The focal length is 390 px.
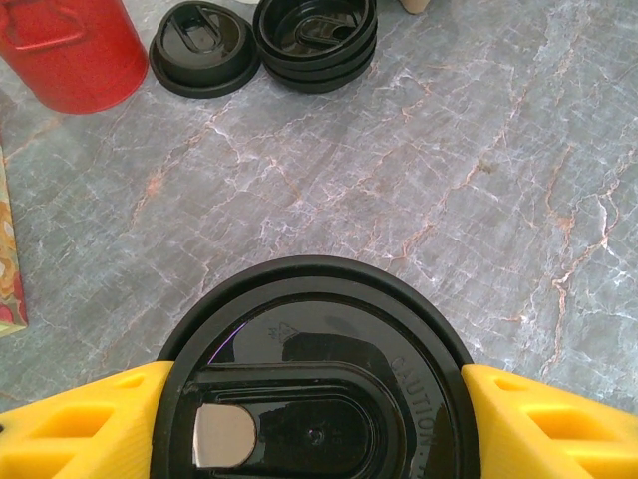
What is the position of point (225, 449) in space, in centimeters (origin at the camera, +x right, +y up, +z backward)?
(-1.9, -4.6, -8.5)

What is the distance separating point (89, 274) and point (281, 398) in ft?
0.685

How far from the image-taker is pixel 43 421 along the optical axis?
0.224 feet

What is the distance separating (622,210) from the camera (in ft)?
0.891

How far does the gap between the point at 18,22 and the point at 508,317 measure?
1.104 ft

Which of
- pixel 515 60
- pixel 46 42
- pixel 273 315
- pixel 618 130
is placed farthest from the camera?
pixel 515 60

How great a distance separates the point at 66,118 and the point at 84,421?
294 mm

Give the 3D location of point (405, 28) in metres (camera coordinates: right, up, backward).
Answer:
(0.079, 0.183, -0.336)

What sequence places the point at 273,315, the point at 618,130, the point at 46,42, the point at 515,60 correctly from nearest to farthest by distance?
the point at 273,315, the point at 46,42, the point at 618,130, the point at 515,60

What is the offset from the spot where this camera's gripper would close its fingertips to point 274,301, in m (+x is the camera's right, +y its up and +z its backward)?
(-0.011, 0.020, -0.003)

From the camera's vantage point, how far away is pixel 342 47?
264 mm

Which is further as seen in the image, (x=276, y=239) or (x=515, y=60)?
(x=515, y=60)

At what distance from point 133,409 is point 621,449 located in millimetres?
80

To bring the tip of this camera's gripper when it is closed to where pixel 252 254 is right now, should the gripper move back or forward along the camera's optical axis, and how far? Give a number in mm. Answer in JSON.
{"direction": "forward", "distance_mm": 161}

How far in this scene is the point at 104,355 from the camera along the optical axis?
0.229 m

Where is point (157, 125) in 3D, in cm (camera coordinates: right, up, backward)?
(-11.8, 8.6, -29.3)

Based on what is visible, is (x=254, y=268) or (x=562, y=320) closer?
(x=254, y=268)

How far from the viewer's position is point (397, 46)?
0.328 m

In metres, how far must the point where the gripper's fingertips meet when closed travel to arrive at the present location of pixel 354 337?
0.014

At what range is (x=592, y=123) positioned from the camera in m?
0.301

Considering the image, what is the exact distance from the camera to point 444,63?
1.056 feet

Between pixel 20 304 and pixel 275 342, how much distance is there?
21.9 centimetres

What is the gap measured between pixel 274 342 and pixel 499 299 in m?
0.197

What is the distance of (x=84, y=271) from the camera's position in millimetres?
248

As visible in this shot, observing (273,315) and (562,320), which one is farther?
(562,320)

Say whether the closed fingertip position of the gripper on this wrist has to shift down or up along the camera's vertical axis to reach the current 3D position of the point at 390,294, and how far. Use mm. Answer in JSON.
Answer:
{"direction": "up", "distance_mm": 21}

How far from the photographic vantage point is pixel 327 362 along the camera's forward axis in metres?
0.093
